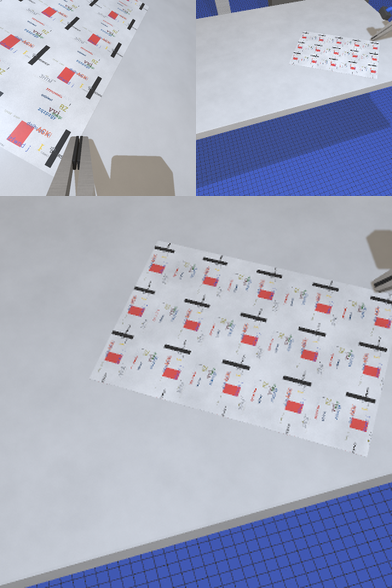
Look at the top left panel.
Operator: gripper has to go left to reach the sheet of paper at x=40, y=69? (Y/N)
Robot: Y.
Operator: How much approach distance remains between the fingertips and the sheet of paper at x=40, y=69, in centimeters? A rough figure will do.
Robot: 4 centimeters.
